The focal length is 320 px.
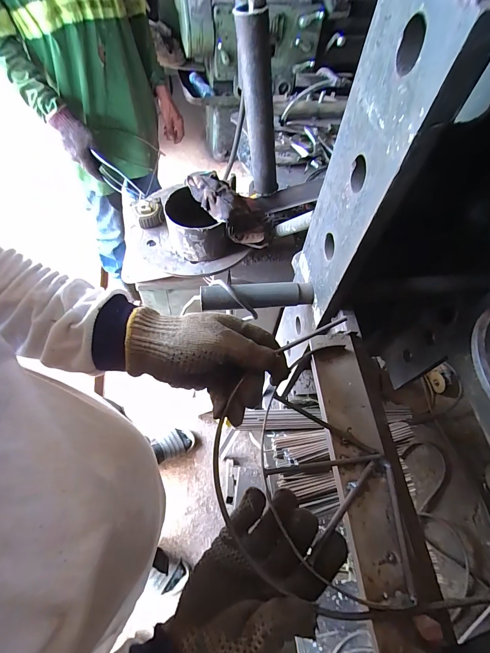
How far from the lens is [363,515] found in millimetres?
285

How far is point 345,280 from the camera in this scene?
34.8 centimetres

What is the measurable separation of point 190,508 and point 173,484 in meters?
0.10

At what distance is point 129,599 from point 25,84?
3.283 ft

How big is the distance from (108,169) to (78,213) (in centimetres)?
43.6

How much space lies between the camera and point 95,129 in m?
0.86

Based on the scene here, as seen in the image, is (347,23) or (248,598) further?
(347,23)

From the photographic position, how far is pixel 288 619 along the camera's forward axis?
234 millimetres

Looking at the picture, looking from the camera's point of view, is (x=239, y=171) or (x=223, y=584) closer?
(x=223, y=584)

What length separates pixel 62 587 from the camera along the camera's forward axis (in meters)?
0.21

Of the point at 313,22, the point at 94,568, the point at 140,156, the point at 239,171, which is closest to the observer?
the point at 94,568

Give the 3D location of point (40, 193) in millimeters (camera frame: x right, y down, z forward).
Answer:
(-712, -463, 1102)

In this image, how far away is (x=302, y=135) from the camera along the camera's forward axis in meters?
0.80

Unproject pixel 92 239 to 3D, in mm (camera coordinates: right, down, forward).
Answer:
(-615, -349, 1274)

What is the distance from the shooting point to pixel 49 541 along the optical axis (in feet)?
0.70

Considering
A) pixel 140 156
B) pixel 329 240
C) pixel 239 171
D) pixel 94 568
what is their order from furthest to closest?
1. pixel 239 171
2. pixel 140 156
3. pixel 329 240
4. pixel 94 568

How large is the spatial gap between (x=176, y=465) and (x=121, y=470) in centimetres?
99.8

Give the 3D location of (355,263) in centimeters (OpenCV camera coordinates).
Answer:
(11.4, -6.5, 32.6)

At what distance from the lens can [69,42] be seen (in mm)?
675

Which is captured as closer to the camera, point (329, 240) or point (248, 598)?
point (248, 598)

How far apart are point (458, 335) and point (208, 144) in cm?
224.1

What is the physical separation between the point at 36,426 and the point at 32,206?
47.90 inches

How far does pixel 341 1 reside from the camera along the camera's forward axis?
153.1cm
